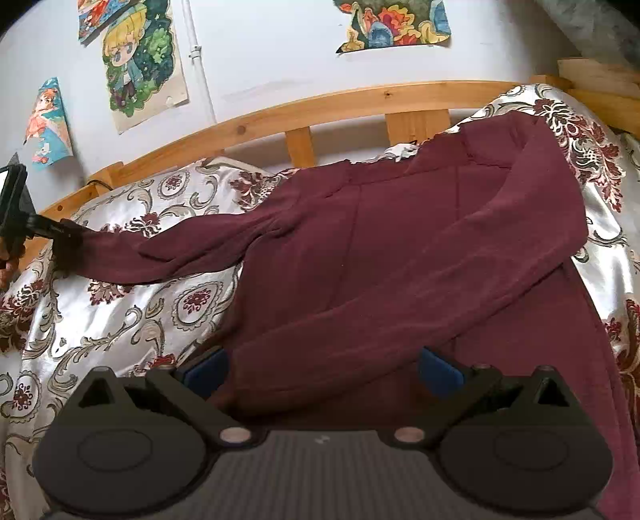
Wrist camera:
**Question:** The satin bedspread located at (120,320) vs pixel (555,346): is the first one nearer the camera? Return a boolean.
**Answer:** false

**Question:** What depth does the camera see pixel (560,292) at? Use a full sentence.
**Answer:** Pixel (560,292) lies at roughly 176 millimeters from the camera.

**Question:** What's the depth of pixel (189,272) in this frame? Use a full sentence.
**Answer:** The scene depth at pixel (189,272) is 385 millimeters.

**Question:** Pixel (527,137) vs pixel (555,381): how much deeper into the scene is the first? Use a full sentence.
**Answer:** Taking pixel (555,381) as the reference, pixel (527,137) is farther away by 205 millimeters.

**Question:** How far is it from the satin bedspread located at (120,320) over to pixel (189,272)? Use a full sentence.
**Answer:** The distance from the satin bedspread located at (120,320) to pixel (189,272) is 123 millimeters.

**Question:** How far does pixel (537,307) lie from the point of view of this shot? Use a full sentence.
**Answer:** The depth of pixel (537,307) is 180 millimeters.

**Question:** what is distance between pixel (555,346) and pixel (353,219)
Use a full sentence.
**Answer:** Pixel (555,346) and pixel (353,219) are 249 millimeters apart.

